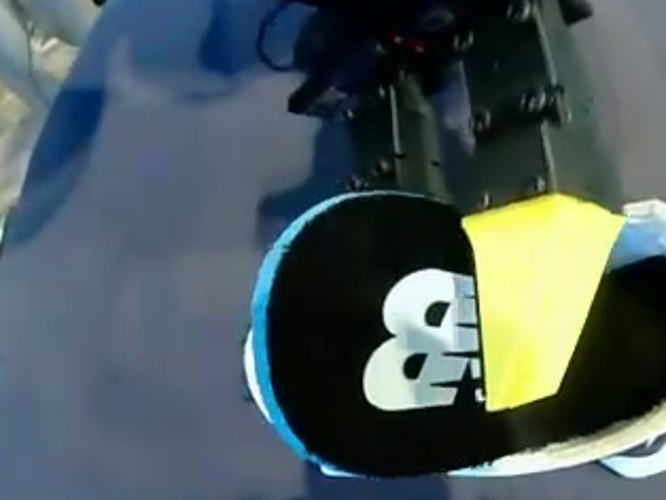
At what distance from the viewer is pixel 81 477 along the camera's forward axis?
0.21m

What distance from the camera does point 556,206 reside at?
0.237 ft

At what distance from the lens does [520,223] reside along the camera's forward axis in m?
0.08

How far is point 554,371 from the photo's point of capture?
0.08 meters

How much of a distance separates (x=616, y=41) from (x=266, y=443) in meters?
0.38

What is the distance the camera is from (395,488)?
0.607ft

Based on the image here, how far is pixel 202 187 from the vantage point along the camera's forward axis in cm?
26.2

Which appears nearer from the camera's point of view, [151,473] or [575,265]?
[575,265]

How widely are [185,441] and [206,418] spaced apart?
1.8 cm

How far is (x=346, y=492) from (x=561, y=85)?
189mm

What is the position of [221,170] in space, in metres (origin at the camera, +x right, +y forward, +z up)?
(-0.068, 0.265, 0.050)

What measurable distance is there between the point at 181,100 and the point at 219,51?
0.165 feet

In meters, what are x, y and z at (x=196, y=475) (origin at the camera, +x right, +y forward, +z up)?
(-0.074, 0.199, -0.109)

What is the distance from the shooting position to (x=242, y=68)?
29.8 cm

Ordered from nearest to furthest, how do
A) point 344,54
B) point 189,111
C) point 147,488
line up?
point 344,54 < point 147,488 < point 189,111

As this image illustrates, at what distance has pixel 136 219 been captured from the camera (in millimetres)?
261

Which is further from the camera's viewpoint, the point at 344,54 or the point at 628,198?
the point at 628,198

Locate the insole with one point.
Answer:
(437,340)
